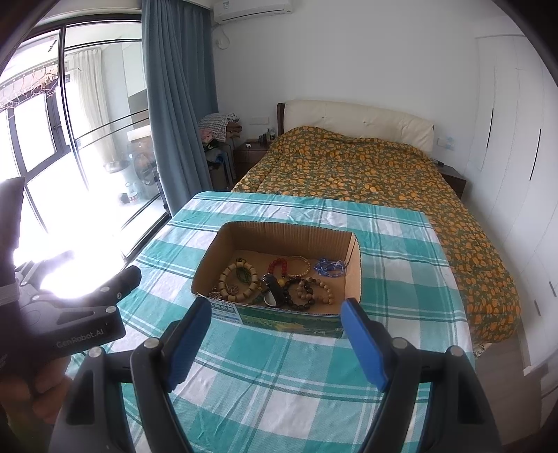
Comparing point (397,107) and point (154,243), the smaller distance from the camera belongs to point (154,243).
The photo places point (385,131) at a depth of 176 cm.
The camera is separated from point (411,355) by 7 cm.
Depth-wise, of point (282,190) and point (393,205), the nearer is point (393,205).
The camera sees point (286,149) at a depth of 188 cm.
